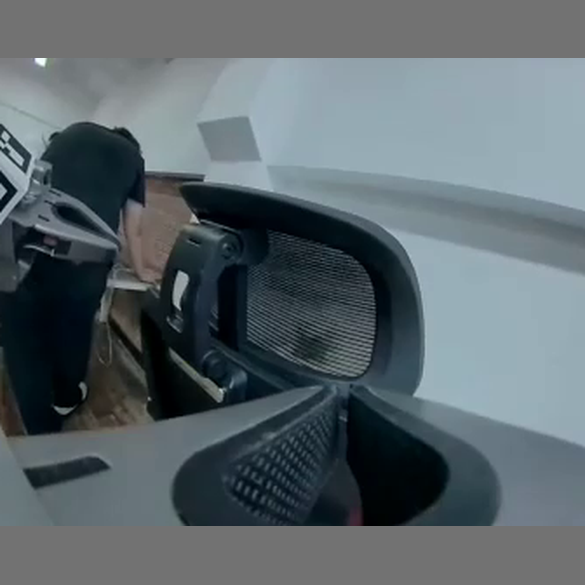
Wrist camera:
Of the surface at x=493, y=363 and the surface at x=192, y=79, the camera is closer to the surface at x=493, y=363.
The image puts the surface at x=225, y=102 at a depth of 1108 millimeters.
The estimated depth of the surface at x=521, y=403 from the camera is 693 millimeters.
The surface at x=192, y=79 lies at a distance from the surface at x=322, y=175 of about 1906 millimeters.
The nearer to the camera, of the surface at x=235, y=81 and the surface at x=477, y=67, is the surface at x=477, y=67.
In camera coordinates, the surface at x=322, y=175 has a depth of 1062 millimeters.
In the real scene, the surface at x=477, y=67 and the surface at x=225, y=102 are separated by 1138 millimeters, point to point.
